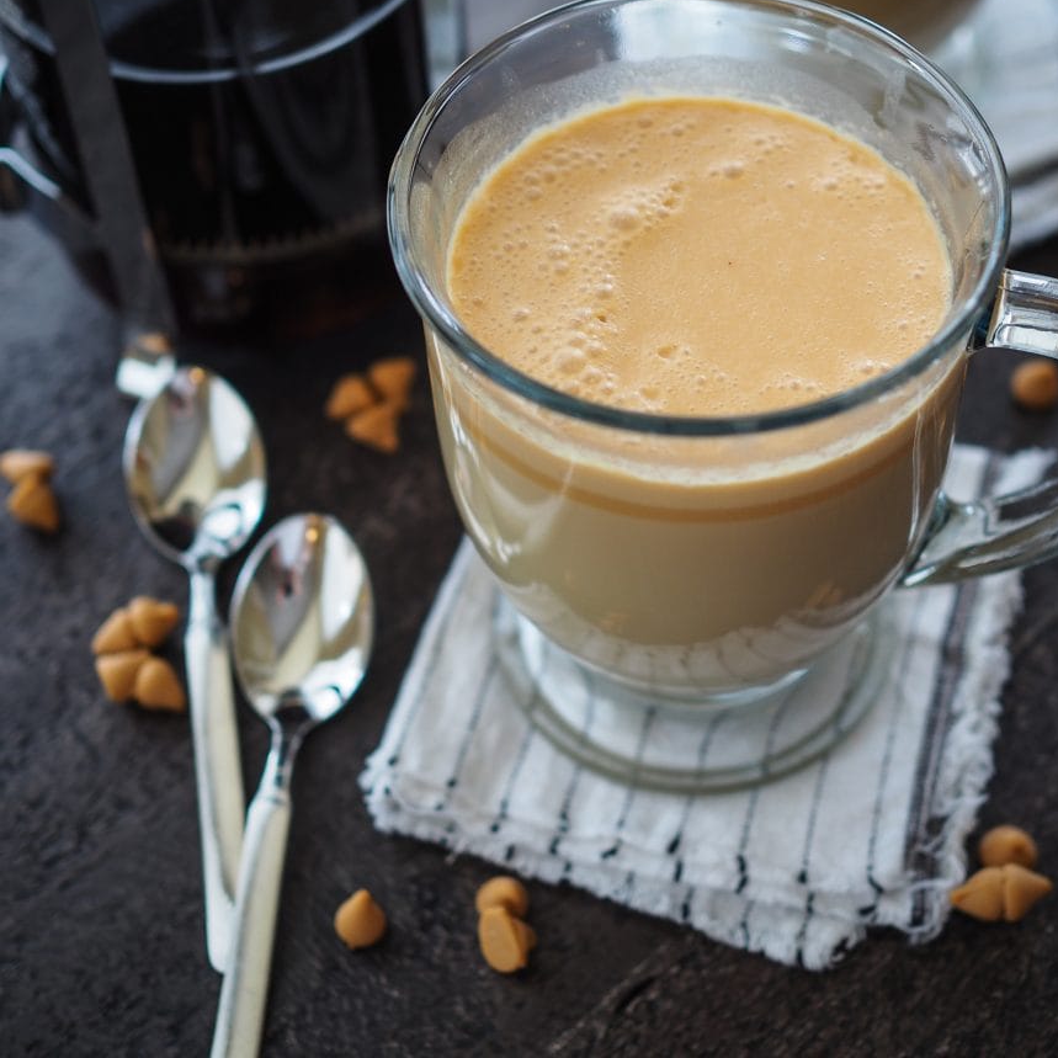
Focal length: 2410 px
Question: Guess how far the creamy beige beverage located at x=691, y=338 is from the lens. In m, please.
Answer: about 0.359 metres

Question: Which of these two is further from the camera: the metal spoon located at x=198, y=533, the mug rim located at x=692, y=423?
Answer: the metal spoon

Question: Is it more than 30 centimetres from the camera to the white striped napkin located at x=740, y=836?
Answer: yes

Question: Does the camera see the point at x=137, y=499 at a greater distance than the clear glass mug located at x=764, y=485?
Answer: yes

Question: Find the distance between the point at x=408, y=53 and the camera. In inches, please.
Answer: about 16.7 inches

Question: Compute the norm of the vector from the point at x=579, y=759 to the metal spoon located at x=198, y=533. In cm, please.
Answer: about 8.1 centimetres

